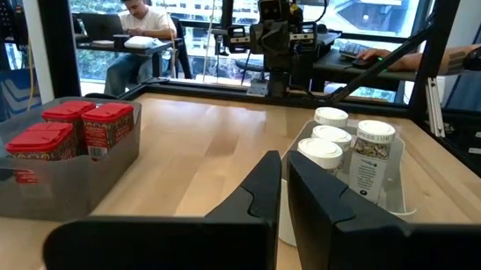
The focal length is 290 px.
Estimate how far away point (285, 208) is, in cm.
28.9
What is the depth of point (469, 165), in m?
0.519
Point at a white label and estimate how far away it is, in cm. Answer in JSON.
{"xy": [368, 167], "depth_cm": 35.1}
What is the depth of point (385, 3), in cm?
297.3
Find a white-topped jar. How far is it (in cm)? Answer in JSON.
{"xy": [331, 116], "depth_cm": 38.5}
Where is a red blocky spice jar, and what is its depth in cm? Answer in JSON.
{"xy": [108, 120], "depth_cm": 38.6}
